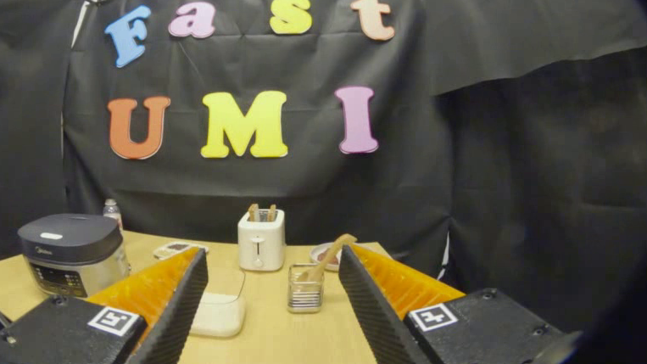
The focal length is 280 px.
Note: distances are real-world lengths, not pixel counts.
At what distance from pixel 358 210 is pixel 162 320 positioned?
1.090m

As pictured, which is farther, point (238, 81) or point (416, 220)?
point (416, 220)

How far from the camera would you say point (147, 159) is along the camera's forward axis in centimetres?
95.9

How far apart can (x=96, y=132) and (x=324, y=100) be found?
3.379 feet

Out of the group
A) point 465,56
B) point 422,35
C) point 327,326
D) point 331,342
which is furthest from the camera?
point 422,35

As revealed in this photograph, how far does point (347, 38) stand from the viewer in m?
1.045

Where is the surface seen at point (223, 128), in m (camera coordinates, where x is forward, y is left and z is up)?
(1.024, 0.400, 0.240)

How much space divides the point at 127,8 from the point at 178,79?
1.965ft

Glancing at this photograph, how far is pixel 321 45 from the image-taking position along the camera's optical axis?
1.054 metres

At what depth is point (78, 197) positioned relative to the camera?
2.925ft

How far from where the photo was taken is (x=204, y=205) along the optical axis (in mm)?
1023

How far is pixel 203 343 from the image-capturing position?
1.217 feet

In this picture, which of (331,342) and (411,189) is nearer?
(331,342)

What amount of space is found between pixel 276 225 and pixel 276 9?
3.426ft

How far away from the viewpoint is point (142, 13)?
84.3cm

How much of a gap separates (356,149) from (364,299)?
99.4 cm

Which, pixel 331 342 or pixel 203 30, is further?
pixel 203 30

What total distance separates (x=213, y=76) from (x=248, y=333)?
3.449 feet

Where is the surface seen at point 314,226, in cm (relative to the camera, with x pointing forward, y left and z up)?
(112.2, 3.4, -20.8)

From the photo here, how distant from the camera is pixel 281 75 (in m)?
1.043

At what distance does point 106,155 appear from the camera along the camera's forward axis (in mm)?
901

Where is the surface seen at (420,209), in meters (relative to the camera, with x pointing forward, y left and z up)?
(1.166, -0.435, -0.147)

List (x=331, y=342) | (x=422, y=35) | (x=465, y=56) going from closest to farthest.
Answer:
(x=331, y=342) → (x=465, y=56) → (x=422, y=35)
